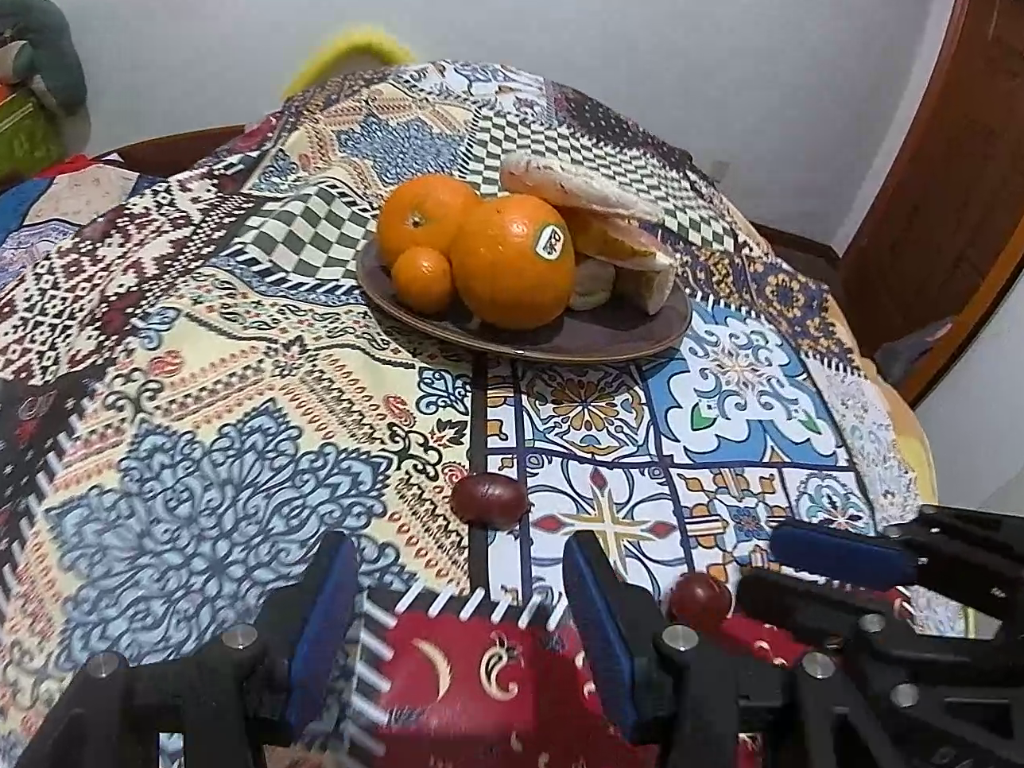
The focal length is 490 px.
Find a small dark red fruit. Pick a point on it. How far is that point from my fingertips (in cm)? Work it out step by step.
Where the fingertips would meet: at (461, 546), depth ≈ 13.1 cm
Small dark red fruit: at (490, 500), depth ≈ 17.3 cm
Forward = object depth - fingertip depth = 17.3 - 13.1 = 4.2 cm
Right of the fingertips ≈ 1.0 cm
Down from the fingertips ≈ -0.6 cm
Straight-line distance = sqrt(forward^2 + right^2 + down^2) = sqrt(4.2^2 + 1.0^2 + (-0.6)^2) = 4.4 cm
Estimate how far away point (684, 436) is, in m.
0.216
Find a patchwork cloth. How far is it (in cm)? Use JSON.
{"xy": [189, 396], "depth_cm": 18.4}
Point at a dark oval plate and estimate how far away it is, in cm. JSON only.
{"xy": [618, 331], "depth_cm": 25.2}
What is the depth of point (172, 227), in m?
0.253
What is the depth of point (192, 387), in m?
0.187
